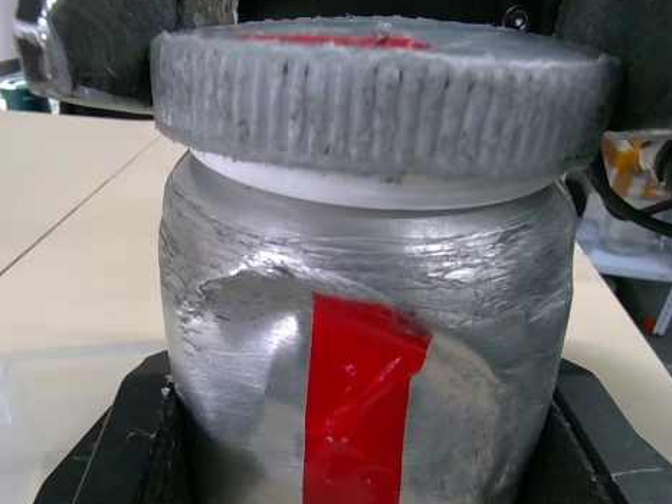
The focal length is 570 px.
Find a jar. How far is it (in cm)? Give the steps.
Pixel: (363, 441)
Edges: (167, 338), (563, 338)
Apparent size = 563 − 167 = 396 px
Actual size ≈ 4.6 cm
Distance = focal length × actual size / apparent size = 570 × 4.6 / 396 = 6.6 cm
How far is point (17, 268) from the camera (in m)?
0.334
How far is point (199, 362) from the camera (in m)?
0.065
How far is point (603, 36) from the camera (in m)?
0.066
